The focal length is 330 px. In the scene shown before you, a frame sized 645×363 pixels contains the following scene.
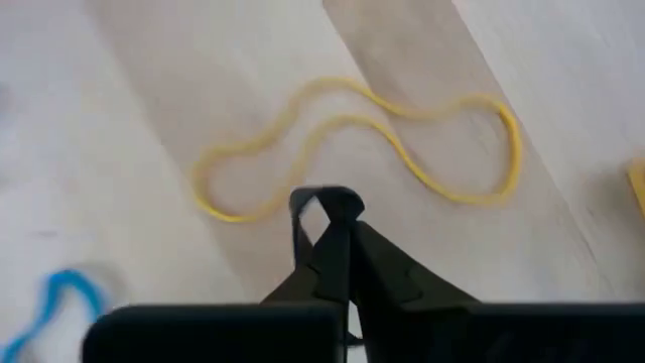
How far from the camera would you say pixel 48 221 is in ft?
0.50

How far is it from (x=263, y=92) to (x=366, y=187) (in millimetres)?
62

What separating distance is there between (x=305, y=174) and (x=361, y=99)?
0.134 ft

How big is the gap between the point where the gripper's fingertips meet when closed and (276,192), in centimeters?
4.9

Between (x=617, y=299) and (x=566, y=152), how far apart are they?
0.218 ft

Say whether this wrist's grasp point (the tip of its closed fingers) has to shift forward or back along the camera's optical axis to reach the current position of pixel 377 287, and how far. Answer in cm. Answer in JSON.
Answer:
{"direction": "back", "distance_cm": 3.8}

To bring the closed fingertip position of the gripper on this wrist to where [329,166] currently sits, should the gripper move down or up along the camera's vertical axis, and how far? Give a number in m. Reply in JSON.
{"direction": "up", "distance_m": 0.024}

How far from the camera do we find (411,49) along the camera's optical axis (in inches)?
5.51

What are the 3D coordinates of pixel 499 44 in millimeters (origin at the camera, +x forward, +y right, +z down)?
(138, 76, -57)

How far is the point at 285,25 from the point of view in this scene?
5.63 inches

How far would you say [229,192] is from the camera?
0.15 m

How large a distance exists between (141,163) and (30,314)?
91 mm

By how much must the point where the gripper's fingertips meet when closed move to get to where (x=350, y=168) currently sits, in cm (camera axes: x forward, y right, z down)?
(3.4, 0.2, -2.3)

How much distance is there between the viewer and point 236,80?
14.5cm

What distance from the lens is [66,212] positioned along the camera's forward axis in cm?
15.2

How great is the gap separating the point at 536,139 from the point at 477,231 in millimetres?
46

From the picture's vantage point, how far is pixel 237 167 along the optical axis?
0.481 feet

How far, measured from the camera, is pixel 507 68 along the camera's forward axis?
0.14 metres

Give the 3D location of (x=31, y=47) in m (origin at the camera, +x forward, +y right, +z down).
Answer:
(0.151, -0.134, -0.061)

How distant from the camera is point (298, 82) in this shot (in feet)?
0.47

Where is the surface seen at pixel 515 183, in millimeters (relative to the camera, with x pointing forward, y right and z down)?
(139, 83, 2)

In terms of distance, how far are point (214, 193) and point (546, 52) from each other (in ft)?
0.51
